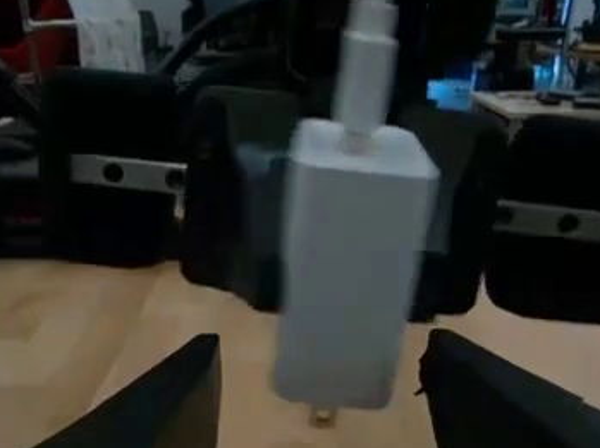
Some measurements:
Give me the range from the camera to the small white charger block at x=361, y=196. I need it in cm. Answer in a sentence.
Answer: The small white charger block at x=361, y=196 sits about 10.1 cm away.
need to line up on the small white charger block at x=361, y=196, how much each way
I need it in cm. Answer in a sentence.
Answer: Correction is 0.7 cm to the right and 3.1 cm up.
